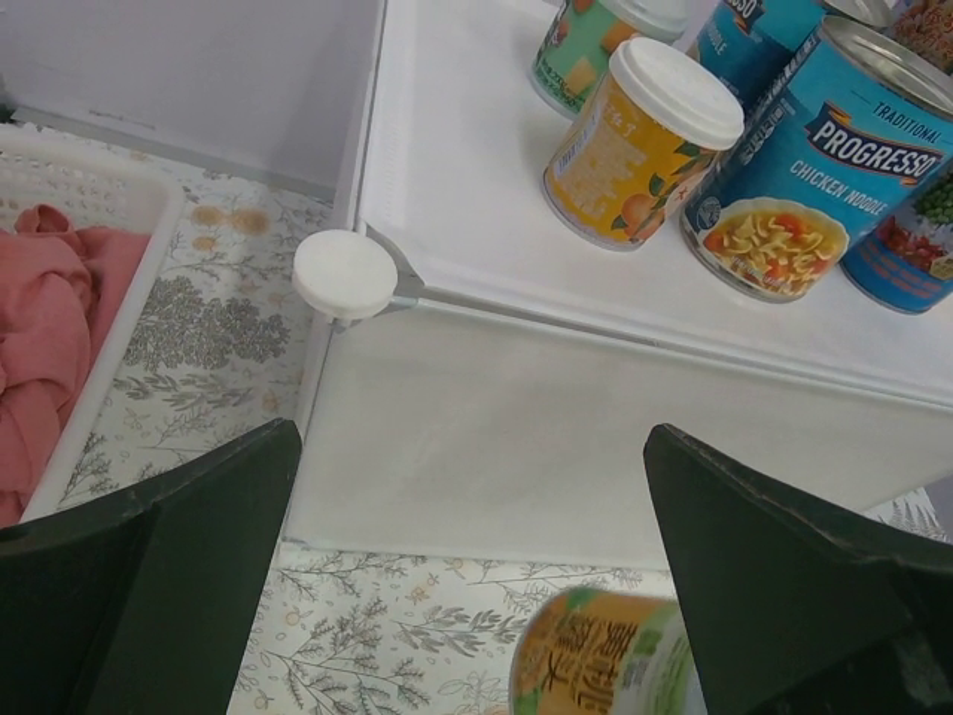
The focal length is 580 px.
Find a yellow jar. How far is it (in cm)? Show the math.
Location: (660, 118)
Edges: (565, 220), (701, 68)
Size in pixels = sqrt((701 - 565)^2 + (220 - 68)^2) = 204 px
True size ≈ 9.0 cm
Depth = focal length * true size / size in pixels = 580 * 9.0 / 204 = 25.6 cm
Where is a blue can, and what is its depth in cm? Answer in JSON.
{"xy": [849, 133], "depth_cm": 24.4}
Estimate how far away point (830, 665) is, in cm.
7.2
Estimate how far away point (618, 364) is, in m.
0.25
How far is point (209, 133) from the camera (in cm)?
63.2
